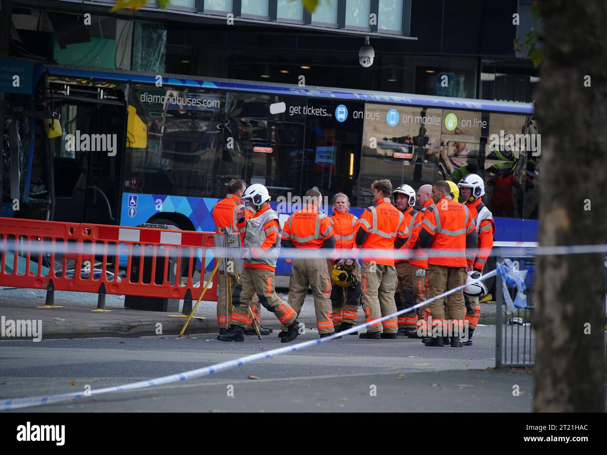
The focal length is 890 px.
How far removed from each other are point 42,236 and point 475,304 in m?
6.09

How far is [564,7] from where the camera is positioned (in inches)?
167

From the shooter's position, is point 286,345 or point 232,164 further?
point 232,164

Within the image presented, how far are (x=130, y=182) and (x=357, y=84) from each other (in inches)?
436

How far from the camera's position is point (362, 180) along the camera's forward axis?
17189 millimetres

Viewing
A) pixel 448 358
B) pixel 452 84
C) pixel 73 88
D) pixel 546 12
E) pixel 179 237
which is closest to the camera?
pixel 546 12

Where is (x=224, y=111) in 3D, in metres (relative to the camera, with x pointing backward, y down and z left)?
(-16.56, -2.17, 1.47)

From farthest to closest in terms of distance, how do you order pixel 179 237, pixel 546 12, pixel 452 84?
pixel 452 84 → pixel 179 237 → pixel 546 12

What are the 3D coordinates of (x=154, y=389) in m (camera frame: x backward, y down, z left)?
(-6.84, 1.25, 1.14)

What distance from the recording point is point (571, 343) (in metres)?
4.28

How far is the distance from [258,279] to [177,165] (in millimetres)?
6294

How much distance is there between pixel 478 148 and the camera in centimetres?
1780

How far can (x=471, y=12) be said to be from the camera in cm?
2577

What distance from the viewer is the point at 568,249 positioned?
14.0ft

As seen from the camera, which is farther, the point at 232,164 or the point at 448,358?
the point at 232,164

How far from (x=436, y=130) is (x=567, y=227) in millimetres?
13502

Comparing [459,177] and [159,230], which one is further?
[459,177]

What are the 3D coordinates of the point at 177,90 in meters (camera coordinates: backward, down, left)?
(-16.25, -2.51, 2.31)

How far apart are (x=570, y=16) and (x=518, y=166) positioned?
14.3m

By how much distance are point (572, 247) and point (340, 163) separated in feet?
42.4

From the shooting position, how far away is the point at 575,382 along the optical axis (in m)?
4.29

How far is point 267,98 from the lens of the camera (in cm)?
1676
